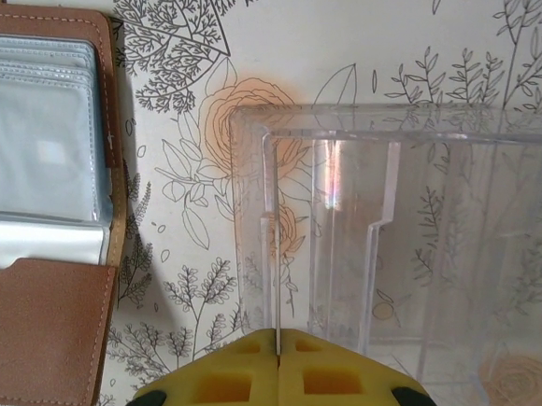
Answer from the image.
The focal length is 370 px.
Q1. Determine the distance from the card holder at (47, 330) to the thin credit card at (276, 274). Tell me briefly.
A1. Somewhere around 9.7 cm.

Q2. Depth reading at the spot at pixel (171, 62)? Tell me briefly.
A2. Around 13.7 cm.

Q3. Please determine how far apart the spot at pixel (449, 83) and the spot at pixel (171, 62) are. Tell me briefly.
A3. Approximately 10.2 cm.

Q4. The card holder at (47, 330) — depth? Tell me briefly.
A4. Maybe 14.6 cm.

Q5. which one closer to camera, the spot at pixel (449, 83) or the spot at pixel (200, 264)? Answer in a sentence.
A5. The spot at pixel (449, 83) is in front.

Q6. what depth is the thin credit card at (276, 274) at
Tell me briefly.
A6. 16.1 cm or so.

